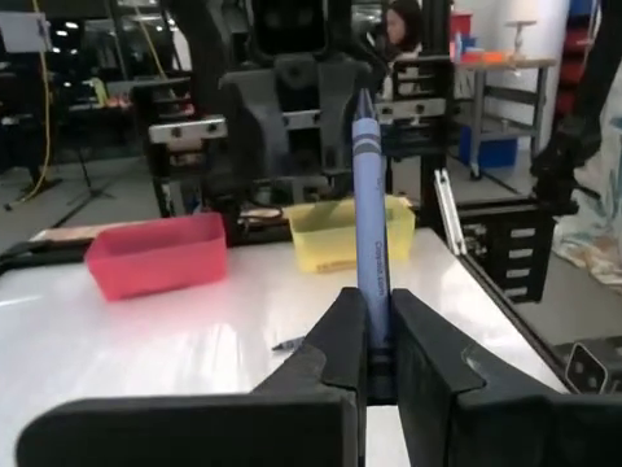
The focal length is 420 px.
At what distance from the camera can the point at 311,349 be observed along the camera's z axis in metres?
0.073

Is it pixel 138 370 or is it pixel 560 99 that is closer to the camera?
pixel 138 370

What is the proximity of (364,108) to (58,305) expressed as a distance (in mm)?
638

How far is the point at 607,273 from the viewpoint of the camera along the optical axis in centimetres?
200.5

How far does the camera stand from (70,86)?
4.094 meters

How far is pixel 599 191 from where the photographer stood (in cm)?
219.6

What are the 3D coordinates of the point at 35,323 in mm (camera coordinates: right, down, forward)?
(-366, 120, 580)

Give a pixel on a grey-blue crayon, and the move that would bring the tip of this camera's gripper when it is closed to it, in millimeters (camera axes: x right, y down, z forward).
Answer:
[366,247], offset (-4, -17, -4)

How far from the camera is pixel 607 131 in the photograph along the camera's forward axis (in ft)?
6.885

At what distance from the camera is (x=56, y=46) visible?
4.017m

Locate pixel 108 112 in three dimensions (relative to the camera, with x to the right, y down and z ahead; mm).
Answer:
(-1966, -1179, 4222)

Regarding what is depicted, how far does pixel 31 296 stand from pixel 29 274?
9.4 centimetres

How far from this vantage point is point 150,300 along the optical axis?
609 mm

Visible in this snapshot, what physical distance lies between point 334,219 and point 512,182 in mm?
3092

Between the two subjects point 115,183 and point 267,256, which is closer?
point 267,256

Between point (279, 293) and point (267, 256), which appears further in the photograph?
point (267, 256)

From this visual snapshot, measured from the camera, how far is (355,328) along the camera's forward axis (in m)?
0.081

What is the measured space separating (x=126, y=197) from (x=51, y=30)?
1.702 m
